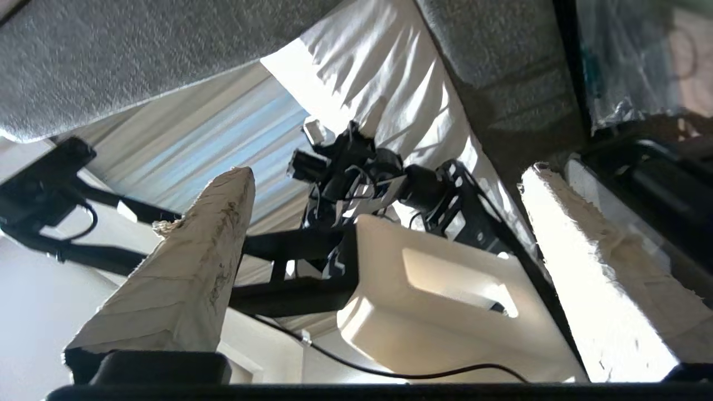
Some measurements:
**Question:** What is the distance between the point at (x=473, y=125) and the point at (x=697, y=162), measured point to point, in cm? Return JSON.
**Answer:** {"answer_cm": 44.7}

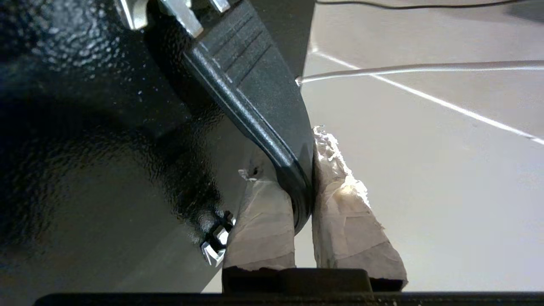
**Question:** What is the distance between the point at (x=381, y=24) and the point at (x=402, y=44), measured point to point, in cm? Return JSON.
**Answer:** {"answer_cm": 4.5}

